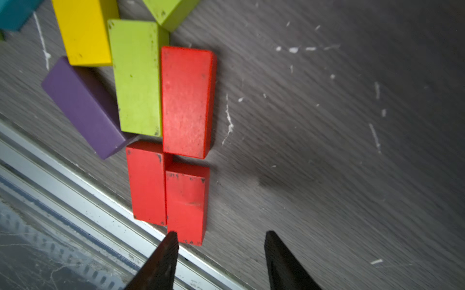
The straight-line distance between the top lime block at pixel (x=170, y=11) and the red building block at pixel (x=188, y=178) is 3.5 inches.
The actual length of the red building block at pixel (x=188, y=178) is close to 2.4 inches.
Width-wise, the purple block at pixel (x=76, y=92) comes in at 1.2 inches.
A gripper closing on the red building block at pixel (x=188, y=178) needs an opening of about 1.2 inches.
